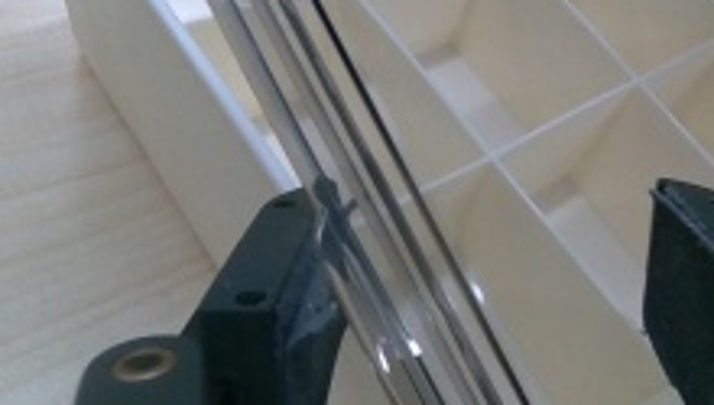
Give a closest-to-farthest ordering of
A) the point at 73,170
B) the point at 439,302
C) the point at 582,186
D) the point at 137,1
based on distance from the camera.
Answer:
the point at 439,302, the point at 137,1, the point at 73,170, the point at 582,186

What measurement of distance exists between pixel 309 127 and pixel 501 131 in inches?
5.85

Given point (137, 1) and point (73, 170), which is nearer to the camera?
point (137, 1)

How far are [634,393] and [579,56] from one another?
0.10 metres

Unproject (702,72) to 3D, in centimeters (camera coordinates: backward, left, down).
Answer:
(-22.1, -11.4, -4.3)

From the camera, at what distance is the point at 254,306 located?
73mm

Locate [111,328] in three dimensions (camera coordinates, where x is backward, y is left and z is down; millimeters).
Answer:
(-176, 58, 30)

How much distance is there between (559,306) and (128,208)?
0.11 meters

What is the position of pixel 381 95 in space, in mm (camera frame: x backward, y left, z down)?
(-189, -7, -29)

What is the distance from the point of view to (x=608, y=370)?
0.16 m

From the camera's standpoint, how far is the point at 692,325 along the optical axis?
84mm

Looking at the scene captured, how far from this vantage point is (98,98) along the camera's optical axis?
207 millimetres

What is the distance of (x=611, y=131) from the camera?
0.20m

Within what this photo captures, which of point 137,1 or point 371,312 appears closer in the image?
point 371,312

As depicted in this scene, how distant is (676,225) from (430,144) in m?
0.10

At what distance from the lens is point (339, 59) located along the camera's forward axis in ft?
0.30

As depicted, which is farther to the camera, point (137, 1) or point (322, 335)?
point (137, 1)

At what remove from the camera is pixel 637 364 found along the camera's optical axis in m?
0.15

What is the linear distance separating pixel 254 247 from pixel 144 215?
0.377ft

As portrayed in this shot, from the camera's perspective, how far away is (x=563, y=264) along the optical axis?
0.16m

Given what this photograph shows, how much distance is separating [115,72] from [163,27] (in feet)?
0.23

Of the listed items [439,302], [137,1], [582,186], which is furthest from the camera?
[582,186]

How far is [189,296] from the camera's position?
0.601 feet
